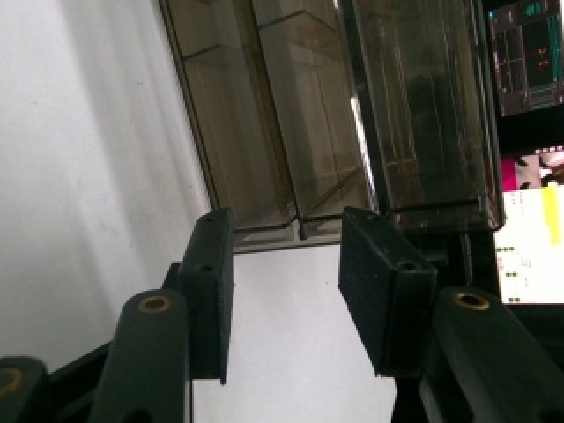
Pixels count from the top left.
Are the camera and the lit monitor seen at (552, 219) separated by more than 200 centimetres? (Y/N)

N.

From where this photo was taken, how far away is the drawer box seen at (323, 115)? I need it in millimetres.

Estimated at 135 millimetres.

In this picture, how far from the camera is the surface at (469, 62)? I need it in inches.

I'd estimate 4.6 inches.

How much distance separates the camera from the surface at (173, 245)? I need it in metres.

Approximately 0.137 metres.

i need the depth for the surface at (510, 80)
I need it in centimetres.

It's about 112.1 centimetres away.

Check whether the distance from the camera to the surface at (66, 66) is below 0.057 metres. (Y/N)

N.

